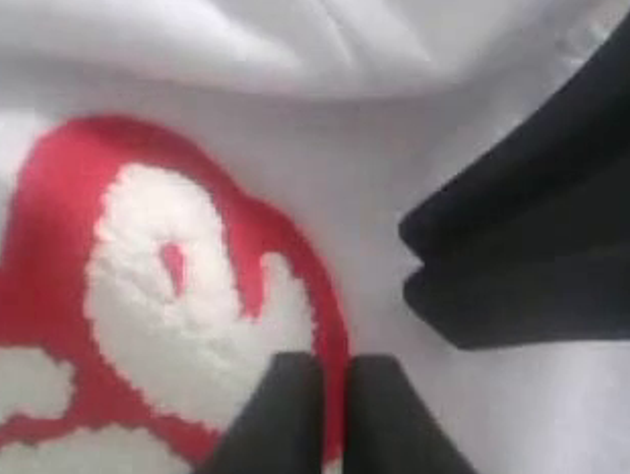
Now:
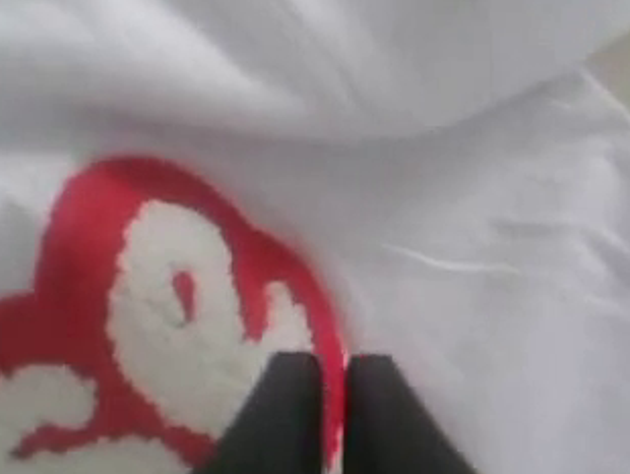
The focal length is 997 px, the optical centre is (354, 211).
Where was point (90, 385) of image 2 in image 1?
[66, 369]
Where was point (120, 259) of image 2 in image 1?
[99, 228]
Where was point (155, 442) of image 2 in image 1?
[141, 432]
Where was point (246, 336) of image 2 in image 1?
[242, 313]
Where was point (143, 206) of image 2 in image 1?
[123, 170]
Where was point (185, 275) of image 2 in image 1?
[173, 246]
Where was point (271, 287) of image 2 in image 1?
[267, 259]
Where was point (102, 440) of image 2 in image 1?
[81, 431]
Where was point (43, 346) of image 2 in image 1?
[12, 327]
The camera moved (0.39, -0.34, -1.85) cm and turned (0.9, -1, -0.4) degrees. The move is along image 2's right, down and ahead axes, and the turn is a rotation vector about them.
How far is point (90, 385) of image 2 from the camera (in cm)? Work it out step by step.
Match in image 1: (66, 369)
Lens distortion: small
With the camera's turn undone = (66, 369) rotated by (-0.9, 1, 0.4) degrees = (83, 382)
Parallax in x = 83 - 90 = -7 px, too small to triangulate
Depth ~ 16.6 cm
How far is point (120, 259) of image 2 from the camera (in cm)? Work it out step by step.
Match in image 1: (99, 228)
Lens distortion: small
With the camera's turn undone = (99, 228) rotated by (-0.9, 1, 0.4) degrees = (117, 242)
Parallax in y = 242 - 259 = -17 px
Pixels from centre = 242 - 211 = 31 px
Depth = (focal length * move down - pixels from centre * move ahead) / parallax = (997 * (-0.34) - 31 * (-1.85)) / (-17) = (-338.98 - (-57.35)) / (-17) = -281.63 / (-17) = 16.6 cm
